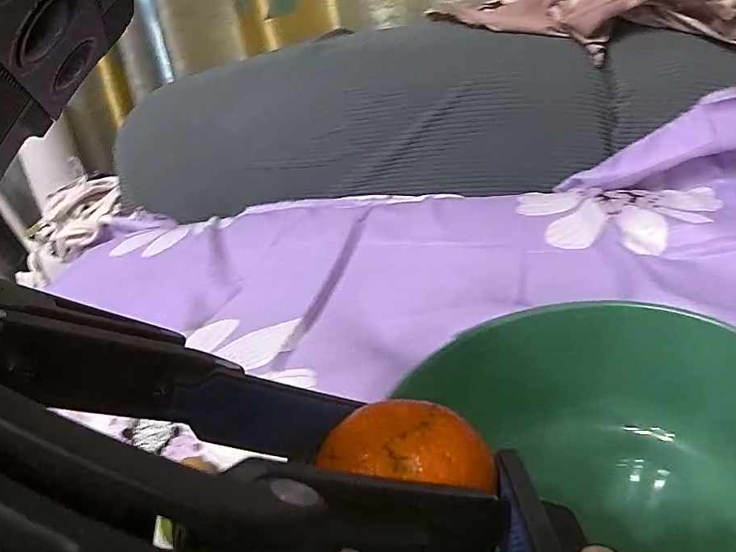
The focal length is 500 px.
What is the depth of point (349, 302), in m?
0.41
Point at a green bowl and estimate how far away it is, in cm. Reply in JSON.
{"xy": [694, 453], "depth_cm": 22.4}
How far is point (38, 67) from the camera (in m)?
0.07
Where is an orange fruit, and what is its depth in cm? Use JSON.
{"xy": [387, 438], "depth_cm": 9.9}
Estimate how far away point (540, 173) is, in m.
0.56
